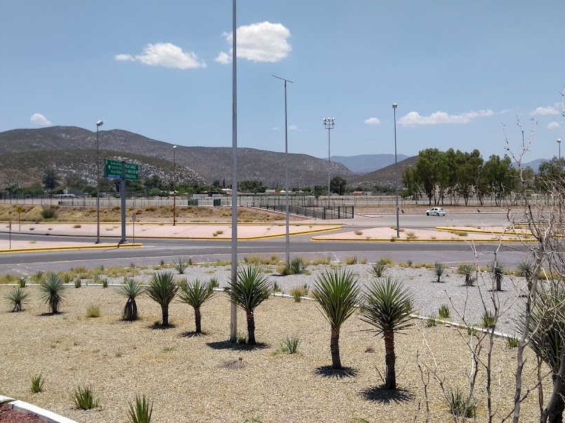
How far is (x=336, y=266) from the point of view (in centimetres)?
2281

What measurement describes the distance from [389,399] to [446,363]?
1927 mm

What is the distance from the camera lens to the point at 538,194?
441cm

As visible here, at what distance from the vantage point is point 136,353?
997 cm

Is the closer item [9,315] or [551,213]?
[551,213]

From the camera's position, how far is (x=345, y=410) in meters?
7.07

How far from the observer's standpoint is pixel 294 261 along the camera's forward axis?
22140 mm

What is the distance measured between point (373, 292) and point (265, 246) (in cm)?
2572

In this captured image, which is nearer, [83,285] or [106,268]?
[83,285]

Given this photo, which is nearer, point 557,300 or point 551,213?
point 551,213

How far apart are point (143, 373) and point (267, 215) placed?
183 feet

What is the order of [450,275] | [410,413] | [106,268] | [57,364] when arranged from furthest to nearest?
1. [106,268]
2. [450,275]
3. [57,364]
4. [410,413]

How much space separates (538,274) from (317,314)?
1004 centimetres

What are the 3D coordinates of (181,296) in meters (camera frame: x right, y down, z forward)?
(-2.20, 1.87, 12.07)

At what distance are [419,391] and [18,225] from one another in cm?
6054

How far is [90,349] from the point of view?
10.3 metres

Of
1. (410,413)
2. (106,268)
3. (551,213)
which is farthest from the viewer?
(106,268)

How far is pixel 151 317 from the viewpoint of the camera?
43.4 ft

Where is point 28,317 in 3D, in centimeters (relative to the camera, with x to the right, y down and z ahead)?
(-610, 255, 1341)

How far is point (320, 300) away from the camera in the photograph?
9153mm

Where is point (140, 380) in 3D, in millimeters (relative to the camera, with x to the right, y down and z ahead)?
(-2157, 2582, 8421)

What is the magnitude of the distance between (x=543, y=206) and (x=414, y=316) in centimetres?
823

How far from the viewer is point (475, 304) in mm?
14070
